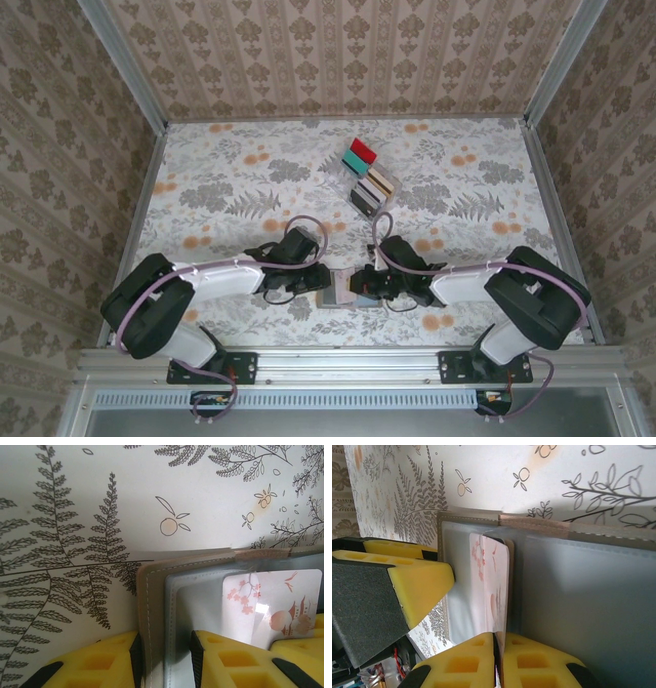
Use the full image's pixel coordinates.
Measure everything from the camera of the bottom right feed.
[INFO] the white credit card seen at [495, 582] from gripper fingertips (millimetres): 30
